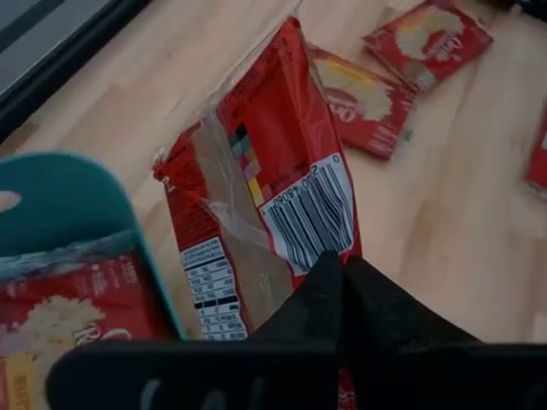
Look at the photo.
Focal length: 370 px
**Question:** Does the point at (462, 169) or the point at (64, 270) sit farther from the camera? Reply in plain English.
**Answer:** The point at (462, 169), by depth.

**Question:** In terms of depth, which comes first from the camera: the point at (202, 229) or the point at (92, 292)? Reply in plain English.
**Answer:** The point at (202, 229), it seems.

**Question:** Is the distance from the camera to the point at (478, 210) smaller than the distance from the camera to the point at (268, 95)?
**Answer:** no

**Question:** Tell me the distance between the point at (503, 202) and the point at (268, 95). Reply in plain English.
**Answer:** ~352 mm

